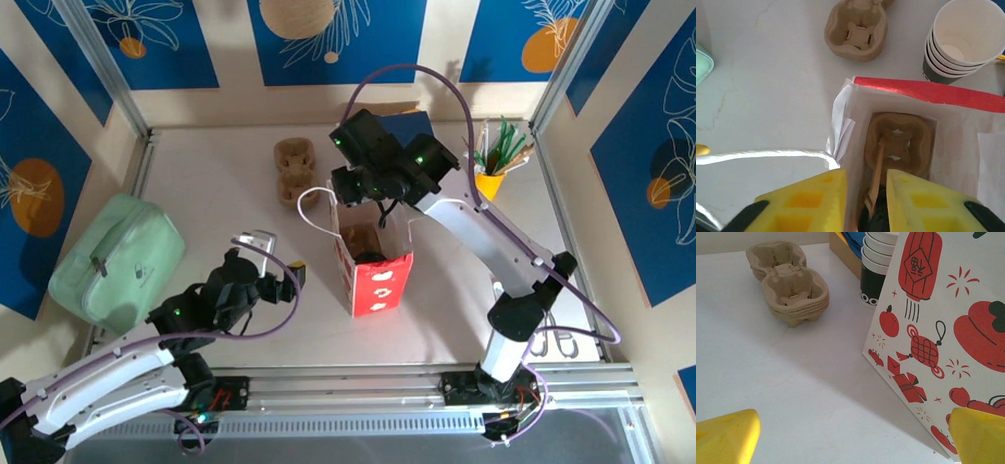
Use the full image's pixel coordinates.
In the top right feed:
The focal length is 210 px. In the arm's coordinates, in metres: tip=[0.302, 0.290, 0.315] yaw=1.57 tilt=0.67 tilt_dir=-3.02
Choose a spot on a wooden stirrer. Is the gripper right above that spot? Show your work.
Wooden stirrer: at (877, 171)
Where the gripper would land: (882, 154)
Error right in the image ≈ -0.009 m
Error up in the image ≈ -0.026 m
Image right, in the arm's axes = (cos(yaw), sin(yaw)) = (cos(1.57), sin(1.57)) = (0.001, 1.000)
Image up, in the arm's axes = (-sin(yaw), cos(yaw)) = (-1.000, 0.001)
Move = error right × image right + error up × image up = -0.009 × (0.001, 1.000) + (-0.026) × (-1.000, 0.001) = (0.026, -0.009) m
New position = tip + move = (0.302, 0.290) + (0.026, -0.009) = (0.328, 0.281) m
Length of the move = √(0.026² + (-0.009)²) = 0.028 m
Lined up (within 0.02 m)? 0.028 ≥ 0.02, so no
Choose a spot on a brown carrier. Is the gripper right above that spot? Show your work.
Brown carrier: at (900, 141)
Where the gripper would land: (882, 154)
Error right in the image ≈ 0.032 m
Error up in the image ≈ 0.022 m
Image right, in the arm's axes = (cos(yaw), sin(yaw)) = (cos(1.57), sin(1.57)) = (0.001, 1.000)
Image up, in the arm's axes = (-sin(yaw), cos(yaw)) = (-1.000, 0.001)
Move = error right × image right + error up × image up = 0.032 × (0.001, 1.000) + 0.022 × (-1.000, 0.001) = (-0.022, 0.032) m
New position = tip + move = (0.302, 0.290) + (-0.022, 0.032) = (0.280, 0.322) m
Length of the move = √((-0.022)² + 0.032²) = 0.039 m
Lined up (within 0.02 m)? 0.039 ≥ 0.02, so no
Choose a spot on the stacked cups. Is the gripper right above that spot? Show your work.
Stacked cups: at (966, 40)
Where the gripper would land: (882, 154)
Error right in the image ≈ 0.132 m
Error up in the image ≈ 0.172 m
Image right, in the arm's axes = (cos(yaw), sin(yaw)) = (cos(1.57), sin(1.57)) = (0.001, 1.000)
Image up, in the arm's axes = (-sin(yaw), cos(yaw)) = (-1.000, 0.001)
Move = error right × image right + error up × image up = 0.132 × (0.001, 1.000) + 0.172 × (-1.000, 0.001) = (-0.172, 0.132) m
New position = tip + move = (0.302, 0.290) + (-0.172, 0.132) = (0.130, 0.422) m
Length of the move = √((-0.172)² + 0.132²) = 0.217 m
Lined up (within 0.02 m)? 0.217 ≥ 0.02, so no
